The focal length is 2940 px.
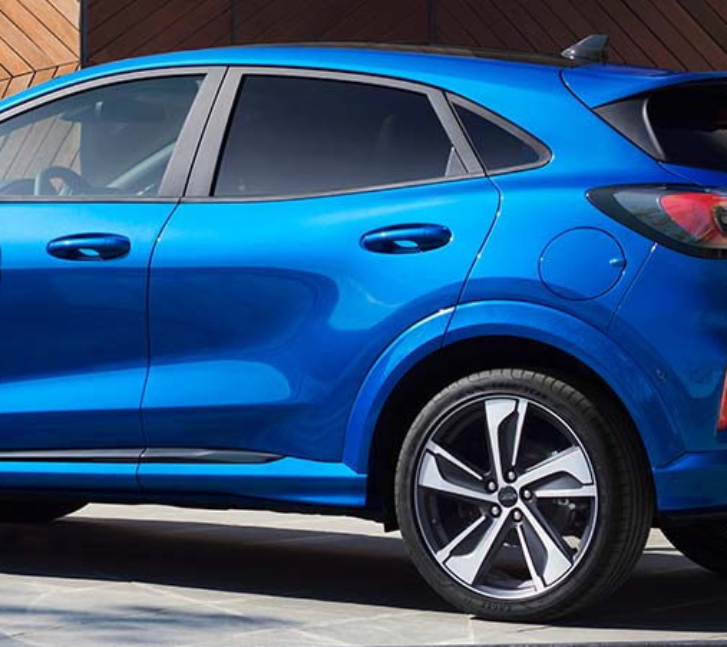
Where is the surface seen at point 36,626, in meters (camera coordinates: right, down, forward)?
(-0.99, 0.91, 8.87)

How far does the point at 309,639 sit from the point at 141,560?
184 cm

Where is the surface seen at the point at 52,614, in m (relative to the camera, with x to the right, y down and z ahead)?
(-0.96, 0.90, 9.09)

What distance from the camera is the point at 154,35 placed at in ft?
47.1

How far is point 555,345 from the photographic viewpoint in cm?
879

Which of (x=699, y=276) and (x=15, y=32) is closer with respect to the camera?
(x=699, y=276)

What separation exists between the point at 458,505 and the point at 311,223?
3.26 feet

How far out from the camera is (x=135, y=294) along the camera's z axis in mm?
9401

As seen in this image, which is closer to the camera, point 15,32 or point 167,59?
point 167,59

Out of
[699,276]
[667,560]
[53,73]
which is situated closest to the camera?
[699,276]

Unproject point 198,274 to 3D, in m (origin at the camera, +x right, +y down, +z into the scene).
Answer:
(-0.52, -0.15, 9.31)

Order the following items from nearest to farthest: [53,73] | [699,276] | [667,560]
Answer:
[699,276] < [667,560] < [53,73]

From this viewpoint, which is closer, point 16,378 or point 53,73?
point 16,378

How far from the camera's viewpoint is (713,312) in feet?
28.4

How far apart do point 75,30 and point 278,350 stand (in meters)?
5.09

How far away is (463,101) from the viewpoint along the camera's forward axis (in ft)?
30.0

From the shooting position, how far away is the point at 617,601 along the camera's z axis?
9678mm

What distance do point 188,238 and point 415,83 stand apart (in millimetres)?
872

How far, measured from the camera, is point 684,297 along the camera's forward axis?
8648 millimetres

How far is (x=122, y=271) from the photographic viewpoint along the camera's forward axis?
9.42 metres

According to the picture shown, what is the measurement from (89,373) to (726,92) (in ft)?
7.29

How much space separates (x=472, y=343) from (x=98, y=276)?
50.4 inches

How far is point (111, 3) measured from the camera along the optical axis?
14138 mm
